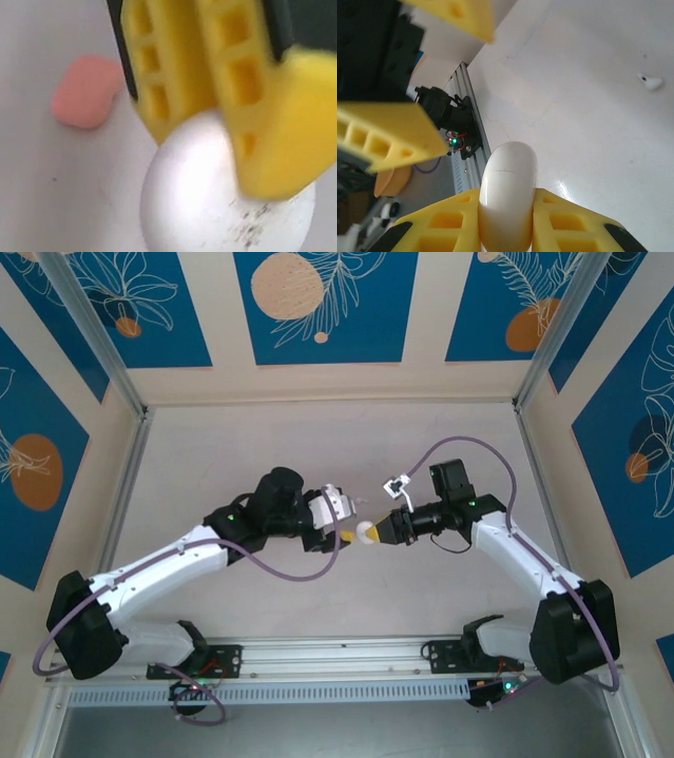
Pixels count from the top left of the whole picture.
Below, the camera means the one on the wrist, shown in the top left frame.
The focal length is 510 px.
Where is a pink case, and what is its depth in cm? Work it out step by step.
Position in the image: (87, 92)
Opposite edges: (71, 126), (108, 58)
Span in pixels = √((108 - 71)² + (126 - 58)²) = 77 px
Physical span ≈ 6.0 cm
Depth = focal length · physical span / span in pixels = 510 · 6.0 / 77 = 39.7 cm
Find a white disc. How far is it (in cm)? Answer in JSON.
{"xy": [227, 211], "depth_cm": 11.6}
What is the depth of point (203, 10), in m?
0.12
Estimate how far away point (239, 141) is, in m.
0.11
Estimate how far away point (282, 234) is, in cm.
12.3
